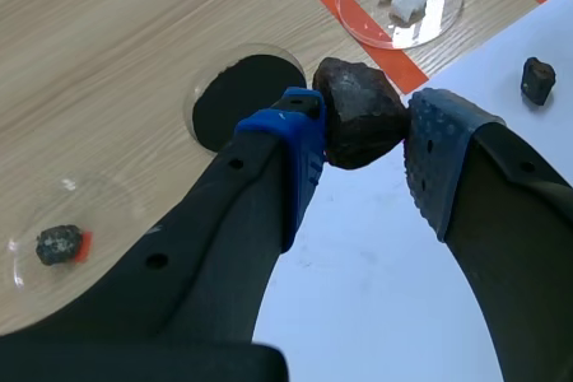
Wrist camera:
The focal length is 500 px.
Give me the width of the rough dark brown mineral at column 368, row 119, please.
Answer: Something like 0.021 m.
What's the distance to the rough dark brown mineral at column 368, row 119 from the camera position?
Answer: 0.137 m or so.
